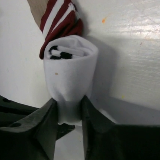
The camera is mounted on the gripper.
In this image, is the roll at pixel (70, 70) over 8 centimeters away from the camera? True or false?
True
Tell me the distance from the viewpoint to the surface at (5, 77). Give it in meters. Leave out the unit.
0.48
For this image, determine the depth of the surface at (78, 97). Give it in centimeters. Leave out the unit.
13
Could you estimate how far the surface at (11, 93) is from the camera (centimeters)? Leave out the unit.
45
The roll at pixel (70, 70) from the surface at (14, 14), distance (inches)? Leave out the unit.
10
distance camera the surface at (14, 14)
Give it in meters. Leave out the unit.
0.29
